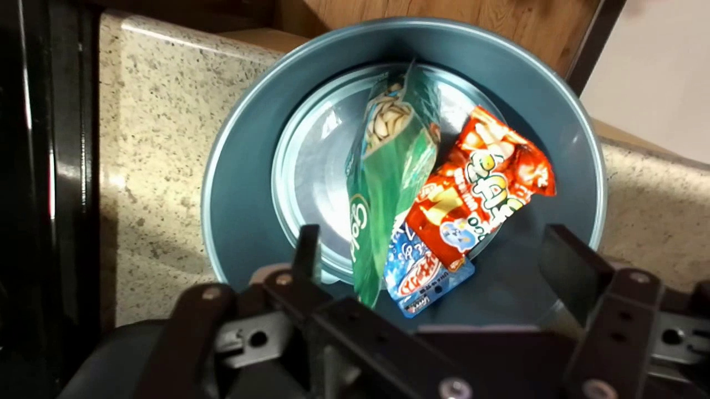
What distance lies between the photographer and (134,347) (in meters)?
0.44

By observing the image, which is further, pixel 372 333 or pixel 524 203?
pixel 524 203

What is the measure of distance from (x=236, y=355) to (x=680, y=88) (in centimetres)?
108.1

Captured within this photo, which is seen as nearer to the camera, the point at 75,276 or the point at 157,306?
the point at 75,276

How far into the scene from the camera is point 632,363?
7.5cm

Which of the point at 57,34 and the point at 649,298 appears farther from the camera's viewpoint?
the point at 57,34

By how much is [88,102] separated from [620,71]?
1116mm

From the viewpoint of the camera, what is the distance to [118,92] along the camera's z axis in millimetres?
381

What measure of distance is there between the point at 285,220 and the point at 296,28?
2.973ft

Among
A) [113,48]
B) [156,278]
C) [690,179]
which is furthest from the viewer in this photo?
[156,278]

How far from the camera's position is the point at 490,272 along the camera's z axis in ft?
1.26

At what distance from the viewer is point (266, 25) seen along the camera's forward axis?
3.533 feet

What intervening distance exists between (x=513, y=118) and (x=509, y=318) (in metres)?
0.17

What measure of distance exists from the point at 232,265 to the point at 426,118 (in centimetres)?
19.2

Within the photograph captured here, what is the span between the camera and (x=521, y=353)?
0.289 feet

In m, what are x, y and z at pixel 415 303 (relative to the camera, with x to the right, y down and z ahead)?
(0.057, 0.102, 0.402)

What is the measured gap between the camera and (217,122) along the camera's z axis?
39.2 cm

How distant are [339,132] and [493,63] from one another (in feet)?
0.45

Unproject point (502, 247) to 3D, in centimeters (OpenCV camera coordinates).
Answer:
(13.6, 4.5, 38.4)

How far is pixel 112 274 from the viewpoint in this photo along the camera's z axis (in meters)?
0.46

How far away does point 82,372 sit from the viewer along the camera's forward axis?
42.1cm

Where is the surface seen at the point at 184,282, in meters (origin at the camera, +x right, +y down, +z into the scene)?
(-0.198, 0.094, 0.466)

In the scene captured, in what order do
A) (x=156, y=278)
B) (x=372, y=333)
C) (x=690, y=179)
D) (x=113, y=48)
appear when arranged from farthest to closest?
1. (x=156, y=278)
2. (x=690, y=179)
3. (x=113, y=48)
4. (x=372, y=333)
